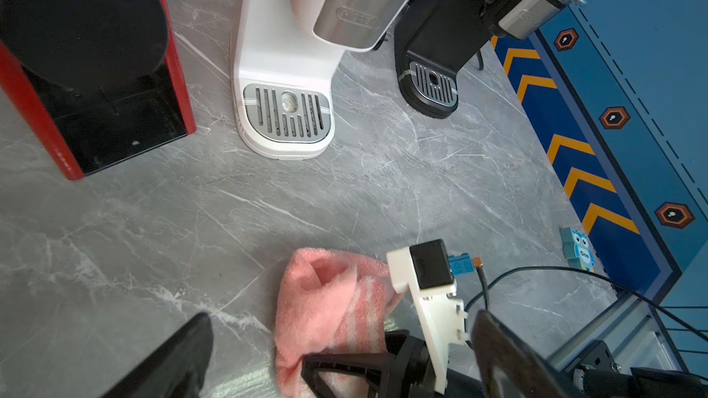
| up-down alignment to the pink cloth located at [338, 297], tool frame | 0.104 m down |
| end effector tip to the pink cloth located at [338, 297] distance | 0.143 m |
